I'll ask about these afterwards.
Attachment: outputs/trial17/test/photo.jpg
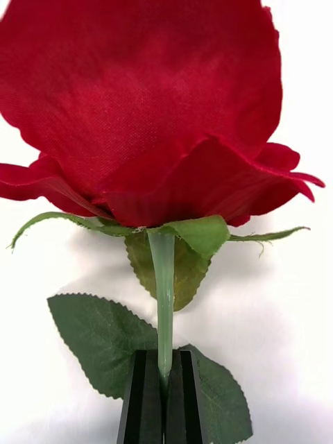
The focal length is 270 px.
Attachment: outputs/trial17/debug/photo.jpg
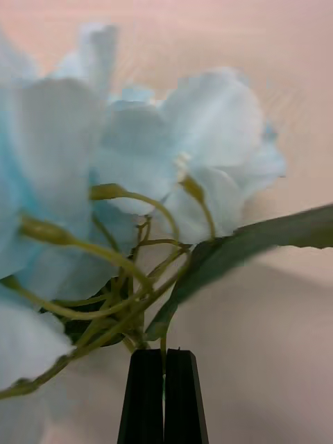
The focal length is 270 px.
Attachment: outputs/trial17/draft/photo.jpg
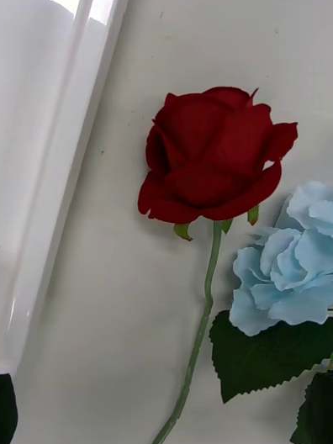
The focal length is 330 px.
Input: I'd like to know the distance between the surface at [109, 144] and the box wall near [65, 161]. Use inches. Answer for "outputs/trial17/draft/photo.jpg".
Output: ~1.9 inches.
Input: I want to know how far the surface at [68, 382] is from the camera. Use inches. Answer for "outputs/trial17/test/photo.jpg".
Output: ~4.8 inches.
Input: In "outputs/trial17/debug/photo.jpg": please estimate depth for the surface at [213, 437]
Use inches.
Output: ~5.7 inches.
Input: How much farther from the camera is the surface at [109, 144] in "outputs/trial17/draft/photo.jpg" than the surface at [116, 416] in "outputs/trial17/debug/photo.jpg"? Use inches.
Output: 2.7 inches.
